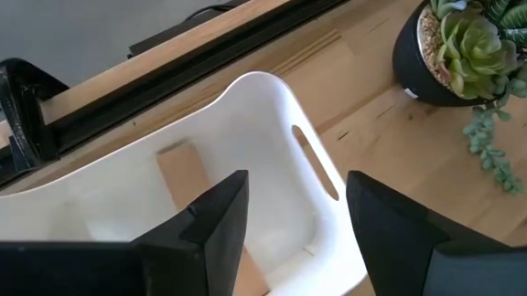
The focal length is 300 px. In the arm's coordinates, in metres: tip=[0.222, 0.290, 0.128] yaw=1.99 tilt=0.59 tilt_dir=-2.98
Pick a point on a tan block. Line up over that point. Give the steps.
Tan block: at (187, 173)
Where the gripper would land: (260, 194)
Offset right in the picture ~ -0.058 m
Offset up in the picture ~ 0.015 m
Picture right, in the arm's axes = (cos(yaw), sin(yaw)) = (cos(1.99), sin(1.99)) = (-0.407, 0.913)
Picture up, in the arm's axes = (-sin(yaw), cos(yaw)) = (-0.913, -0.407)
Move = offset right * picture right + offset up * picture up = -0.058 * (-0.407, 0.913) + 0.015 * (-0.913, -0.407) = (0.010, -0.059) m
Target = tip + move = (0.222, 0.290) + (0.010, -0.059) = (0.232, 0.231) m
Distance to move = sqrt(0.010**2 + (-0.059)**2) = 0.060 m
Lined up before moving (within 0.02 m)? 0.060 >= 0.02, so no
